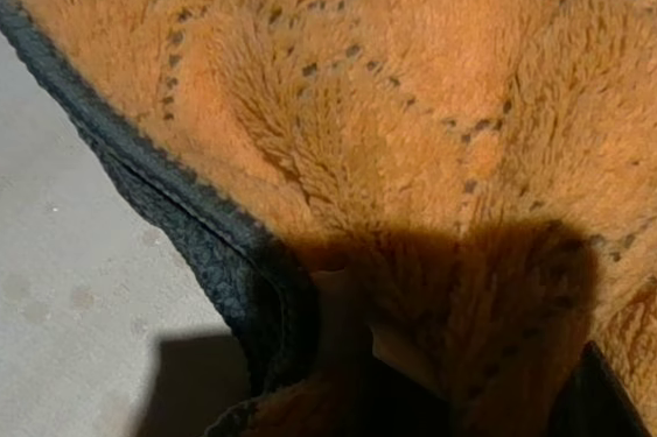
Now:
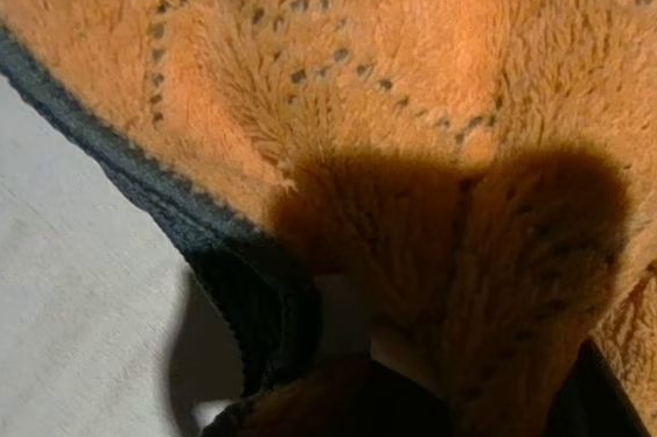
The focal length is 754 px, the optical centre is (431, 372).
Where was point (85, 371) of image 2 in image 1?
out of view
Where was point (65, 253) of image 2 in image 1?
out of view
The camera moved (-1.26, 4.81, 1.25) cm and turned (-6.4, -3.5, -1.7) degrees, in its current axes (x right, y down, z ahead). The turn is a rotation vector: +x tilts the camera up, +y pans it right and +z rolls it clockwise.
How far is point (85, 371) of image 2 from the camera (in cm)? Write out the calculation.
Match in image 1: out of view, so can't triangulate
Depth ~ 13.0 cm
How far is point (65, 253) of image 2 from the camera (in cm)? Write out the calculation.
Match in image 1: out of view, so can't triangulate
Depth ~ 12.9 cm
